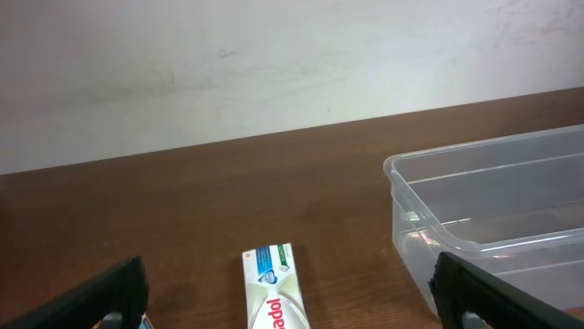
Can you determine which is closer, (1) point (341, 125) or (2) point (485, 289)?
(2) point (485, 289)

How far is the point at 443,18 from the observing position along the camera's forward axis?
0.554 metres

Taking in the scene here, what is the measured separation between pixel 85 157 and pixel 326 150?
1.575 ft

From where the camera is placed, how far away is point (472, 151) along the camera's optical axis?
0.969 feet

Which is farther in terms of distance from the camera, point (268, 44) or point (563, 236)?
point (268, 44)

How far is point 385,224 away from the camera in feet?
1.161

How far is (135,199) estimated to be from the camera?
1.501 feet

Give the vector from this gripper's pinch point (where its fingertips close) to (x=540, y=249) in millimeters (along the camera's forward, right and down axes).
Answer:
(94, 161, 21)

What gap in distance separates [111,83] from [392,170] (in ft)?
1.686

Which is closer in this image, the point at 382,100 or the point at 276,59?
the point at 276,59

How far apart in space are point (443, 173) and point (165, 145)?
0.512m

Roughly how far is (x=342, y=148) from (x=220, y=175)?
0.713 ft

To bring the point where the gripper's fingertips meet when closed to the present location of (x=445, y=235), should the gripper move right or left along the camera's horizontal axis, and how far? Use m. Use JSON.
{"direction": "right", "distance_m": 0.106}

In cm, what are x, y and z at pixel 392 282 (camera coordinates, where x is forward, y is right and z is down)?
(28.4, 9.6, 11.3)

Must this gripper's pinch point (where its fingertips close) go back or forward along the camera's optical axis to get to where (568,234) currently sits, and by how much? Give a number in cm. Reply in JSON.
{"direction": "forward", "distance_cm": 9.3}

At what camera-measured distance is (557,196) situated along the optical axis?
33.8 centimetres

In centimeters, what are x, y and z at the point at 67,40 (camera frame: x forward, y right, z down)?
(48.8, -37.6, -20.7)

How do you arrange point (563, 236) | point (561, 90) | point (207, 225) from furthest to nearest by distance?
point (561, 90) → point (207, 225) → point (563, 236)

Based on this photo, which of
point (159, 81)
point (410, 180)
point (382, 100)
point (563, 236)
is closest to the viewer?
point (563, 236)

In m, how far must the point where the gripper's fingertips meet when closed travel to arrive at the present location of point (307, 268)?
0.227

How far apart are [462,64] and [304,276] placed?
0.552m

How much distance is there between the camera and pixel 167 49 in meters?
0.516

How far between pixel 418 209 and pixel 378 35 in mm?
432

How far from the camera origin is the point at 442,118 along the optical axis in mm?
596

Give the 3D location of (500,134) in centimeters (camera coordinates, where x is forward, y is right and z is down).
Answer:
(51.3, 36.3, -5.3)

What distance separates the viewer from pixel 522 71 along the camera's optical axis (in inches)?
24.69

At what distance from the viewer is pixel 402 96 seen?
618 millimetres
